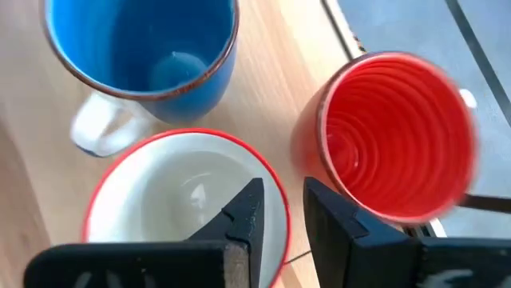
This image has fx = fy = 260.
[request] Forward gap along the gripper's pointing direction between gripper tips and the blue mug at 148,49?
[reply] That'd be 11.9 centimetres.
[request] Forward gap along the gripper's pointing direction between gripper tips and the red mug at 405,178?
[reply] That'd be 5.7 centimetres.
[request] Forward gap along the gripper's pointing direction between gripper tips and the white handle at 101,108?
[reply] That'd be 3.3 centimetres.
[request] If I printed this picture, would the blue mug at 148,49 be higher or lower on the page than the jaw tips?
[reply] The blue mug at 148,49 is higher in the picture.
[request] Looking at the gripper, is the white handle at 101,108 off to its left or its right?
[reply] Confirmed: left.
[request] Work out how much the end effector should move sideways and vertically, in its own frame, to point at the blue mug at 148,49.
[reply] It's 9.9 centimetres left and 5.4 centimetres up.
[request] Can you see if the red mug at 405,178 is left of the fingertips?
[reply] Nope
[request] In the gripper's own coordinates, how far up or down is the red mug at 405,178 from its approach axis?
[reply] Shift 2.6 centimetres down.
